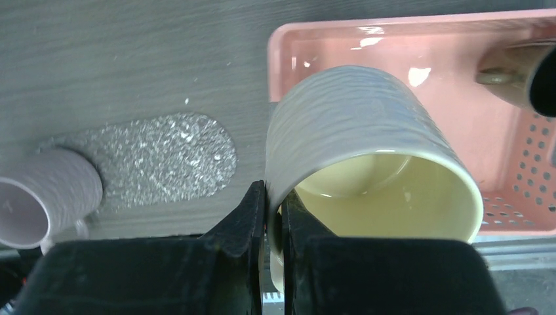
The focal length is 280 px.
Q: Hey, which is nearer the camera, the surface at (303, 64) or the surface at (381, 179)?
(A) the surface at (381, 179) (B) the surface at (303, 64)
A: A
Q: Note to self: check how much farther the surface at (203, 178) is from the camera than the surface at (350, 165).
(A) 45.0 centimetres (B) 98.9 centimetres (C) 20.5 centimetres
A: C
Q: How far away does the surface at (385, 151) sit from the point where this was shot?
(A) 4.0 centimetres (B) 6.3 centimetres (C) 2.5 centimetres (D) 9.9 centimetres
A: D
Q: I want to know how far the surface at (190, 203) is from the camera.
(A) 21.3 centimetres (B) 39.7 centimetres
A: B
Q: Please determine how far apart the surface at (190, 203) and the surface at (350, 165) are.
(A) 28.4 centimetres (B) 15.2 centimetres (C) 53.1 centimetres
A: A
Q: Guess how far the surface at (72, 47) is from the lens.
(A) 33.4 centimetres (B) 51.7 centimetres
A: A
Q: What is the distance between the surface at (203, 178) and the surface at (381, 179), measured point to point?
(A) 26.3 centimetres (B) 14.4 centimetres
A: A
